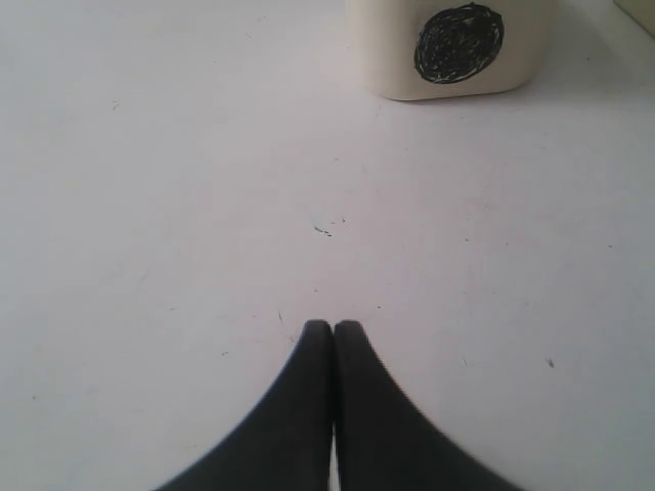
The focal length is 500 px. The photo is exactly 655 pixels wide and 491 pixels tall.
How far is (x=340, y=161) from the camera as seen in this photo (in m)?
0.378

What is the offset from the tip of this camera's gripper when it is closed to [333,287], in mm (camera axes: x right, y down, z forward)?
(3, 5, 167)

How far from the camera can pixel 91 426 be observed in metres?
0.233

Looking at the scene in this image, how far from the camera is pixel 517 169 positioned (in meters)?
0.359

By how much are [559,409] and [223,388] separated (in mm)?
155

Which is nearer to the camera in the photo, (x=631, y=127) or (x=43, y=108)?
(x=631, y=127)

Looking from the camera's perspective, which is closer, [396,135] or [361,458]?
[361,458]

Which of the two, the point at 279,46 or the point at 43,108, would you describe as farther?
the point at 279,46

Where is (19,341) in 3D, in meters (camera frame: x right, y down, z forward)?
(-0.162, 0.063, 0.270)

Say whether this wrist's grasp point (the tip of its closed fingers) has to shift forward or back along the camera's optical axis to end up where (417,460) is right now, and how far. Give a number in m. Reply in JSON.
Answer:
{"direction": "back", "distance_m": 0.054}

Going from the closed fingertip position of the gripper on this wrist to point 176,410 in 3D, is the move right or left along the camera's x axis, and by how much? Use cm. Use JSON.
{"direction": "left", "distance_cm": 7.1}

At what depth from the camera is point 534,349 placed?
25.2 centimetres

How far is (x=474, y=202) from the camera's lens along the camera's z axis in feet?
1.102

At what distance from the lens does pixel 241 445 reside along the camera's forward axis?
0.227 feet

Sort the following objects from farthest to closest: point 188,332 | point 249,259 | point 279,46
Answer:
point 279,46
point 249,259
point 188,332

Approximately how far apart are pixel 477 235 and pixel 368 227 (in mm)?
67

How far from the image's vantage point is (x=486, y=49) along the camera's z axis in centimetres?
39.0

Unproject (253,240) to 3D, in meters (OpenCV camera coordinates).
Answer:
(-0.046, 0.011, 0.318)

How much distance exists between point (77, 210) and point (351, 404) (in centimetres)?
32.2

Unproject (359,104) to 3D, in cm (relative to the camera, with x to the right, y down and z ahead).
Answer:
(2.9, -10.2, 43.6)

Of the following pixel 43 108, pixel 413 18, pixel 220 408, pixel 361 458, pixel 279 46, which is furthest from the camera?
pixel 279 46

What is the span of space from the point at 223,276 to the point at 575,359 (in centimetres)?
19.1

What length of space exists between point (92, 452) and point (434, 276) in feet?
0.626

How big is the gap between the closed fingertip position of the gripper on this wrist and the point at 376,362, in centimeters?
2.8

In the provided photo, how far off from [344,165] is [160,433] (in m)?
0.218

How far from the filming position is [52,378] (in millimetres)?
252

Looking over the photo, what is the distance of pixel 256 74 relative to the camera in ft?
1.598
